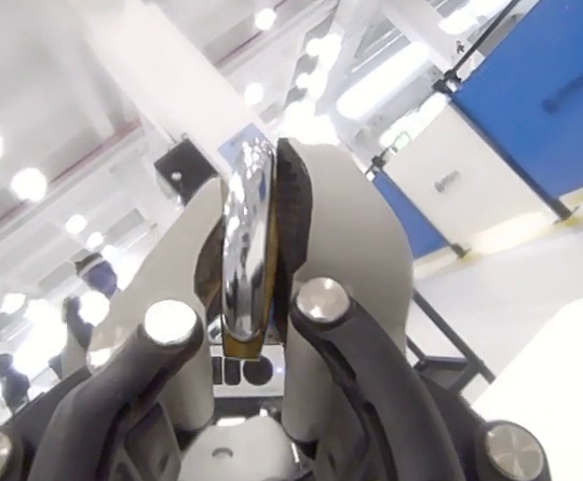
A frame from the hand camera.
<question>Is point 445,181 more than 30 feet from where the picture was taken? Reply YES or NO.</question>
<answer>NO</answer>
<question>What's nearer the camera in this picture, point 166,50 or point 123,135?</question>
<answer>Looks like point 166,50.</answer>
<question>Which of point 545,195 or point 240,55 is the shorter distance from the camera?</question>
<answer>Point 545,195 is closer.</answer>
